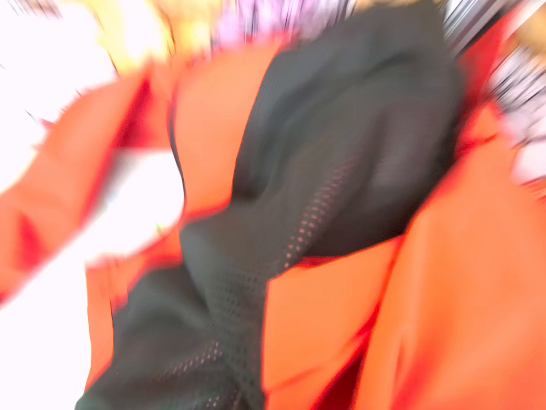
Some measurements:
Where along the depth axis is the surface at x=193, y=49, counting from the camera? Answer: It's roughly 256mm from the lens.
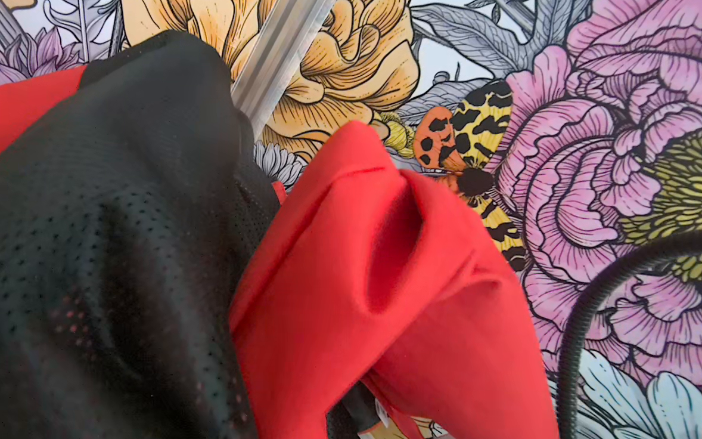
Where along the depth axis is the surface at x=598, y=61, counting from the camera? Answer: It's roughly 359mm from the lens.
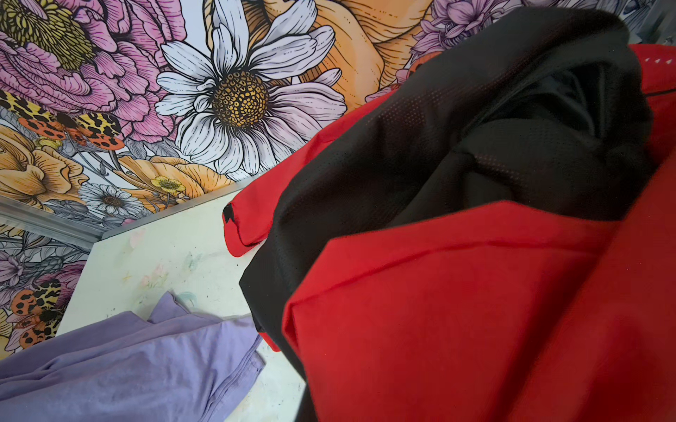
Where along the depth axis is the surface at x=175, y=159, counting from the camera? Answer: It's roughly 467mm from the lens.
